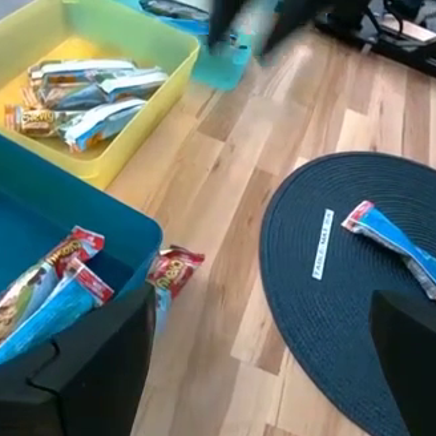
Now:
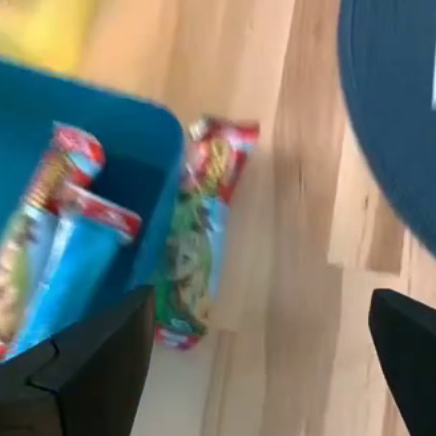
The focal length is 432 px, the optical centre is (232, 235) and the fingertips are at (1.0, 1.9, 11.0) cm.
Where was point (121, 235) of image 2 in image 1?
[96, 300]
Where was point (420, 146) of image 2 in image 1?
[302, 298]
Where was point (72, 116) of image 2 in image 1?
[94, 218]
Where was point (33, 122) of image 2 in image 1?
[60, 223]
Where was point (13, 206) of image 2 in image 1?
[33, 262]
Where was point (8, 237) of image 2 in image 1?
[23, 277]
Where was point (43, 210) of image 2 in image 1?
[52, 268]
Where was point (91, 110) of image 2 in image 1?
[109, 216]
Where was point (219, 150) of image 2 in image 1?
[176, 263]
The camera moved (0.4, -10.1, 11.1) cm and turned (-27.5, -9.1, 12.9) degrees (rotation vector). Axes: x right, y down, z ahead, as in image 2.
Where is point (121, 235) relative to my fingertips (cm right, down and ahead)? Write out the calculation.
Match in image 1: (96, 300)
Lens distortion: small
With the camera's turn undone = (96, 300) rotated by (27.5, 9.1, -12.9) degrees = (160, 111)
Disparity in y = 111 - 235 = -124 px
Pixels from centre = 111 - 235 = -124 px
Depth = (focal length × move down - pixels from centre × move ahead) / disparity = (432 × (-10.1) - (-124) × 11.1) / (-124) = (-4363.2 - (-1376.4)) / (-124) = -2986.8 / (-124) = 24.1 cm
Right of the camera = (x - centre x) × depth / focal length = (121 - 232) × 24.1 / 432 = -6.2 cm
Down from the camera = (y - centre y) × depth / focal length = (235 - 235) × 24.1 / 432 = 0.0 cm
Offset = (right, down, depth) - fingertips = (-6.2, 0.0, 24.1) - (1.0, 1.9, 11.0) = (-7.2, -1.9, 13.1) cm
Between the fingers? no
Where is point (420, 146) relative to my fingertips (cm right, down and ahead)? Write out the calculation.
Match in image 1: (302, 298)
Lens distortion: small
With the camera's turn undone = (302, 298) rotated by (27.5, 9.1, -12.9) degrees = (371, 56)
Disparity in y = 56 - 146 = -90 px
Pixels from centre = 56 - 235 = -179 px
Depth = (focal length × move down - pixels from centre × move ahead) / disparity = (432 × (-10.1) - (-179) × 11.1) / (-90) = (-4363.2 - (-1986.9)) / (-90) = -2376.3 / (-90) = 26.4 cm
Right of the camera = (x - centre x) × depth / focal length = (420 - 232) × 26.4 / 432 = 11.5 cm
Down from the camera = (y - centre y) × depth / focal length = (146 - 235) × 26.4 / 432 = -5.4 cm
Offset = (right, down, depth) - fingertips = (11.5, -5.4, 26.4) - (1.0, 1.9, 11.0) = (10.5, -7.3, 15.4) cm
Between the fingers? no
